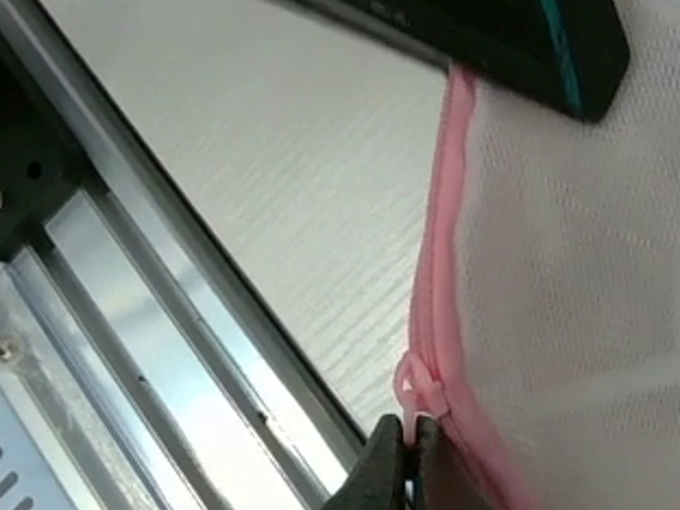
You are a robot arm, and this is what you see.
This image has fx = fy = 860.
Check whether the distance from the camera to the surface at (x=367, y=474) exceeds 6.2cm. yep
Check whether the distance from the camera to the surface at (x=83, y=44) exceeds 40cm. nope
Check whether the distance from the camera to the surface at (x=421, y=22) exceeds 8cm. yep
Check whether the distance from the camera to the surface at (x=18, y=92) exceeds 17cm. yep
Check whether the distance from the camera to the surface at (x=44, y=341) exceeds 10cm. yep
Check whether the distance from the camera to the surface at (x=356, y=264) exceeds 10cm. yep
